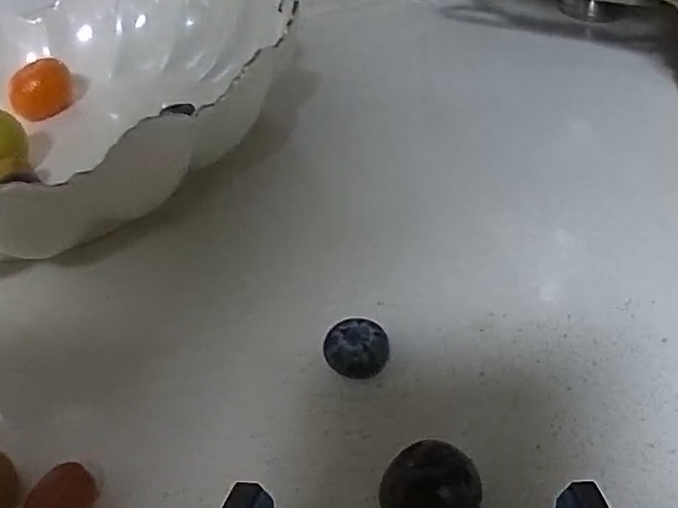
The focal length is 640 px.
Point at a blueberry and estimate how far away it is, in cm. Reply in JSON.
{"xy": [356, 349], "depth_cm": 21.4}
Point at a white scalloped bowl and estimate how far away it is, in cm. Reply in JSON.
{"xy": [159, 174], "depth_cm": 24.4}
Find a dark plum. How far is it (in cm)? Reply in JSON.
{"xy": [431, 487], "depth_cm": 16.9}
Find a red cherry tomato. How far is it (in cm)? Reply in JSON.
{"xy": [59, 498], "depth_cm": 17.6}
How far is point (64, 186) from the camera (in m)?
0.210
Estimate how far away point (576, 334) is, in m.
0.234
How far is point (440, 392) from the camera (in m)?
0.218
